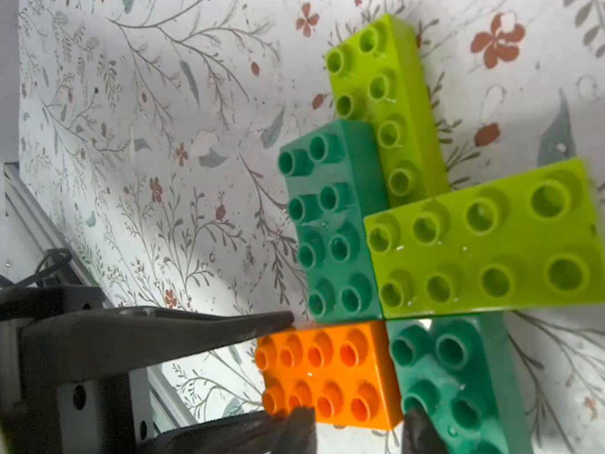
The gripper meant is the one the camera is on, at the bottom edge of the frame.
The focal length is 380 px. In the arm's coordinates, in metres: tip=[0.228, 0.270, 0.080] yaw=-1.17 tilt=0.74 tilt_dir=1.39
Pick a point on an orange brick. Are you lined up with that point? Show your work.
Orange brick: pixel (328, 371)
Where the gripper would land if it went straight down: (411, 391)
Offset right in the image ≈ -0.032 m
Offset up in the image ≈ -0.003 m
Image right, in the arm's axes = (cos(yaw), sin(yaw)) = (cos(-1.17), sin(-1.17)) = (0.390, -0.921)
Image up, in the arm's axes = (-sin(yaw), cos(yaw)) = (0.921, 0.390)
Move = offset right × image right + offset up × image up = -0.032 × (0.390, -0.921) + (-0.003) × (0.921, 0.390) = (-0.015, 0.028) m
Target = tip + move = (0.228, 0.270) + (-0.015, 0.028) = (0.213, 0.298) m
Length of the move = √((-0.015)² + 0.028²) = 0.032 m
Lined up (within 0.02 m)? 0.032 ≥ 0.02, so no
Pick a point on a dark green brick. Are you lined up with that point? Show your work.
Dark green brick: pixel (467, 411)
Where the gripper would land if it went straight down: (411, 391)
Offset right in the image ≈ 0.017 m
Offset up in the image ≈ -0.002 m
Image right, in the arm's axes = (cos(yaw), sin(yaw)) = (cos(-1.17), sin(-1.17)) = (0.390, -0.921)
Image up, in the arm's axes = (-sin(yaw), cos(yaw)) = (0.921, 0.390)
Move = offset right × image right + offset up × image up = 0.017 × (0.390, -0.921) + (-0.002) × (0.921, 0.390) = (0.005, -0.016) m
Target = tip + move = (0.228, 0.270) + (0.005, -0.016) = (0.233, 0.254) m
Length of the move = √(0.005² + (-0.016)²) = 0.017 m
Lined up (within 0.02 m)? 0.017 < 0.02, so yes
